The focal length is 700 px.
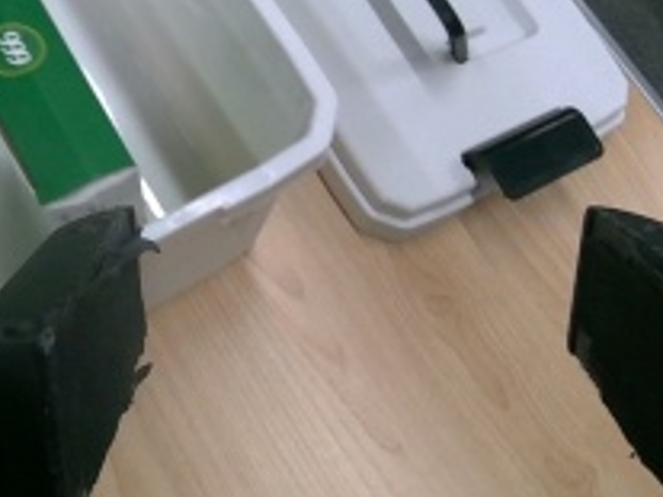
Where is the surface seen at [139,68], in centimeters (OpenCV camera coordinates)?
(-9.4, -8.8, 33.4)

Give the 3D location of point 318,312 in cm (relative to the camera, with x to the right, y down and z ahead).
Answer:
(-0.7, 3.0, 33.1)

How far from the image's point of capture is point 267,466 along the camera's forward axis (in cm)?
30.6

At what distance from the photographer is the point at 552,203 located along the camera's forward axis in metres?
0.380

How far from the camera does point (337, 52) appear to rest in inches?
13.57

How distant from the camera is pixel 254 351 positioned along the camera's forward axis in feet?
1.048

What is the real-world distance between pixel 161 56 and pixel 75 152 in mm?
152

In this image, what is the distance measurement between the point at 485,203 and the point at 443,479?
0.460 ft

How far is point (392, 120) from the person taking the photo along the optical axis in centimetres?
34.0

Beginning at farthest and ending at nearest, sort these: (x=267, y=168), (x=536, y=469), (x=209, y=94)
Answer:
(x=536, y=469), (x=209, y=94), (x=267, y=168)

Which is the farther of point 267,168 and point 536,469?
point 536,469

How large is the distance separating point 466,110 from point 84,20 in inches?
7.78

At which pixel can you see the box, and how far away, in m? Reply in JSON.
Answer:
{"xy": [20, 59], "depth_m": 0.184}

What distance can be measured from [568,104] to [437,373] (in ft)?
0.516

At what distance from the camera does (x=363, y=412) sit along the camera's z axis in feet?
1.059

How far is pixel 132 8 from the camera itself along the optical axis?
31.7 centimetres

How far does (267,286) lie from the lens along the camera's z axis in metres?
0.330

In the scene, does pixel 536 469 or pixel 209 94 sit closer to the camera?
pixel 209 94
